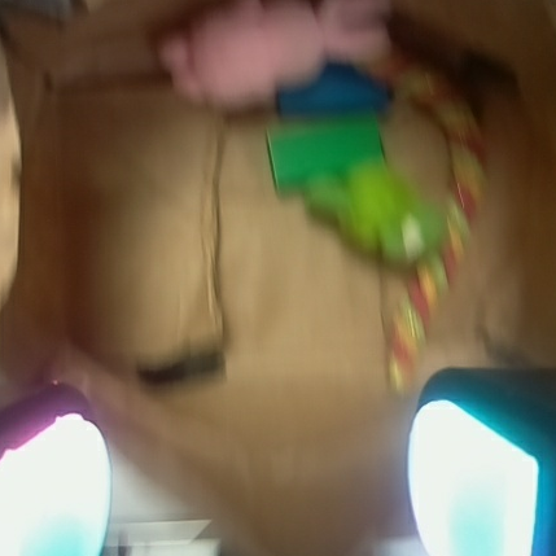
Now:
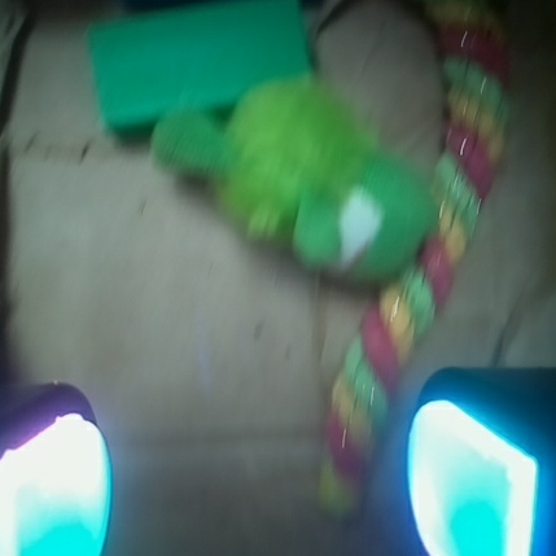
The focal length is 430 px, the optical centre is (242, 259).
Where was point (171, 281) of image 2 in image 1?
[304, 265]
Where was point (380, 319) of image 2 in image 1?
[418, 284]
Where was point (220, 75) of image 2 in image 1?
[336, 159]
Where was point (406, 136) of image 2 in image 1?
[430, 187]
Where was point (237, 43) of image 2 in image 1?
[344, 143]
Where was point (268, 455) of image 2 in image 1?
[357, 360]
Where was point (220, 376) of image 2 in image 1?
[331, 316]
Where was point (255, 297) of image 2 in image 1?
[349, 274]
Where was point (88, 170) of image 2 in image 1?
[260, 205]
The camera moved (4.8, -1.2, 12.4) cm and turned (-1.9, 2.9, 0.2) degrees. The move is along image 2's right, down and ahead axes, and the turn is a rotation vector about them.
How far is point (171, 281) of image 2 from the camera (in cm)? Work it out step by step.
Match in image 1: (304, 265)
Lens distortion: small
Without the rotation = (304, 265) rotated by (1.9, -2.9, -0.2) degrees = (282, 251)
Parallax in x = 282 - 171 = 111 px
Pixels from centre = 282 - 242 = 40 px
Depth = (focal length * move right - pixels from centre * move ahead) / parallax = (430 * 4.8 - 40 * 12.4) / 111 = (2064 - 496) / 111 = 1568 / 111 = 14.1 cm
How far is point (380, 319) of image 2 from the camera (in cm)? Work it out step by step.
Match in image 1: (418, 284)
Lens distortion: small
Without the rotation = (418, 284) rotated by (1.9, -2.9, -0.2) degrees = (393, 269)
Parallax in y = 269 - 319 = -50 px
Pixels from centre = 269 - 259 = 10 px
Depth = (focal length * move down - pixels from centre * move ahead) / parallax = (430 * (-1.2) - 10 * 12.4) / (-50) = (-516 - 124) / (-50) = -640 / (-50) = 12.8 cm
